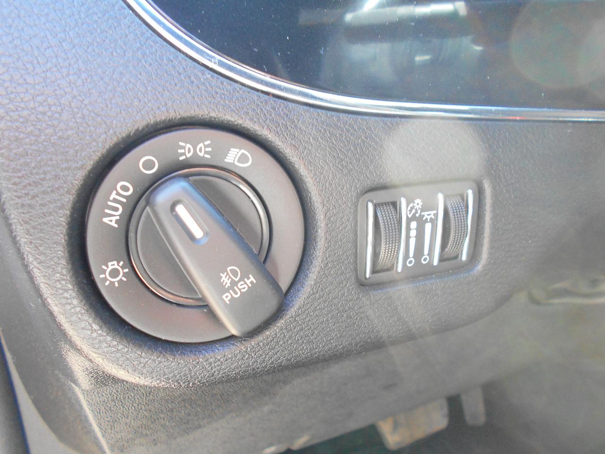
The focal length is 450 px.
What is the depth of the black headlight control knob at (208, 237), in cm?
14.7
